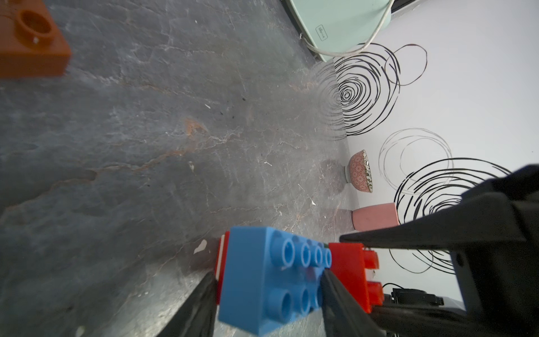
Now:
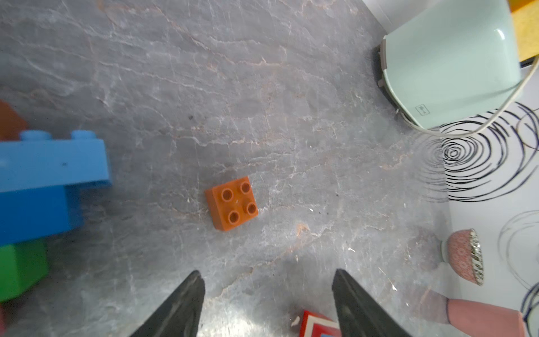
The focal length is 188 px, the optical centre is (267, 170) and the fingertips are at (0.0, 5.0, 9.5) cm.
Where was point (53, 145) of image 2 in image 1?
out of view
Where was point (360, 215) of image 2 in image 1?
[273, 128]
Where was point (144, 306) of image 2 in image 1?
out of view
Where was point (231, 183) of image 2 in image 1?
out of view
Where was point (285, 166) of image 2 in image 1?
[150, 28]
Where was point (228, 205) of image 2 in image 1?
out of view
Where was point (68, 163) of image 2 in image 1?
out of view
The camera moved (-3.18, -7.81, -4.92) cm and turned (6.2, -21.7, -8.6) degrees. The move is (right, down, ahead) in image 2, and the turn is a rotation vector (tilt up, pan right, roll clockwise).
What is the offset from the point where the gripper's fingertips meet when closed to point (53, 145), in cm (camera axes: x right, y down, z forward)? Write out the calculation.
Match in image 1: out of view, so can't triangulate
Estimated depth ≈ 8.3 cm
Right of the camera = (x - centre x) · depth / focal length = (53 - 267) · 8.3 / 188 = -9.4 cm
Down from the camera = (y - centre y) · depth / focal length = (145 - 170) · 8.3 / 188 = -1.1 cm
From the fingertips = (right, down, depth) - fingertips = (-9.4, -1.1, 8.3) - (0.0, 5.0, 9.5) = (-9.4, -6.1, -1.2) cm
Between the fingers? no
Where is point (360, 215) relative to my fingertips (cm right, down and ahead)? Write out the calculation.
Match in image 1: (273, 128)
Lens distortion: small, but non-square pixels can throw off triangulation
Estimated depth ≈ 27.8 cm
Right of the camera ≈ 13.8 cm
Down from the camera ≈ 6.2 cm
From the fingertips = (right, down, depth) - fingertips = (13.8, 6.2, 27.8) - (0.0, 5.0, 9.5) = (13.8, 1.2, 18.3) cm
Between the fingers? no
